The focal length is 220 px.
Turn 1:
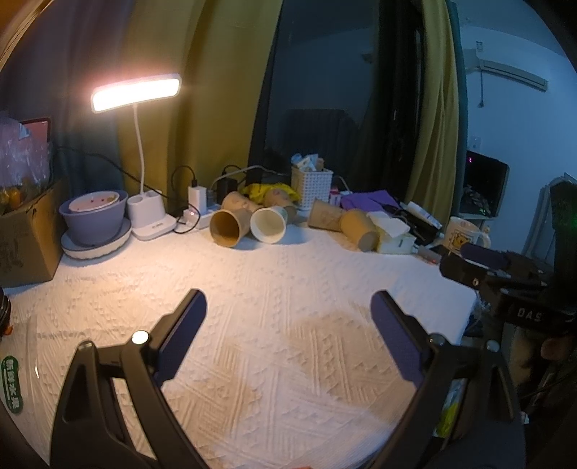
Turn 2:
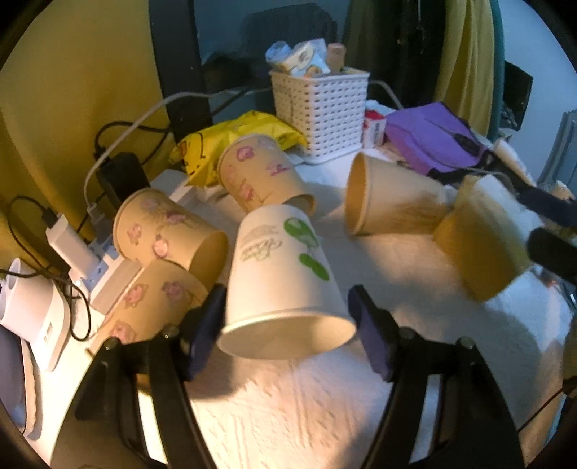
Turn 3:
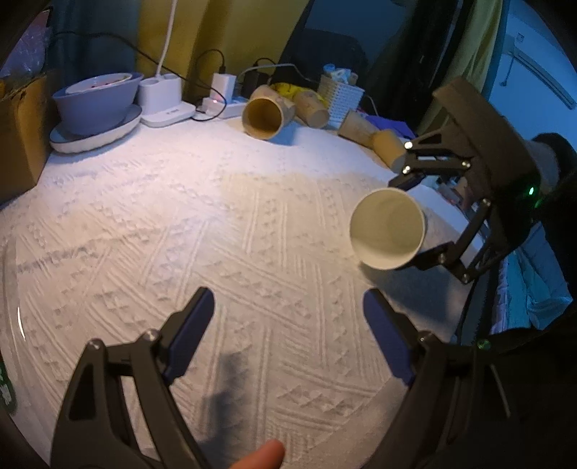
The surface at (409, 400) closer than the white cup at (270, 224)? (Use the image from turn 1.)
yes
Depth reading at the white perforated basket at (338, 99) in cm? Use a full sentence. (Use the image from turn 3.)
Measured from the camera, the white perforated basket at (338, 99) is 49.1cm away.
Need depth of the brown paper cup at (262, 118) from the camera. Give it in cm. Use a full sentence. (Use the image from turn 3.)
From the lens, the brown paper cup at (262, 118) is about 35.0cm away.
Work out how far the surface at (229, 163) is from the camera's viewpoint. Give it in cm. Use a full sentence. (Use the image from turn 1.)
The estimated depth of the surface at (229, 163) from the camera is 54.1cm.
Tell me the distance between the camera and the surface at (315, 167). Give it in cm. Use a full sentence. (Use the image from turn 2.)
The z-distance from the camera to the surface at (315, 167) is 26.9cm.
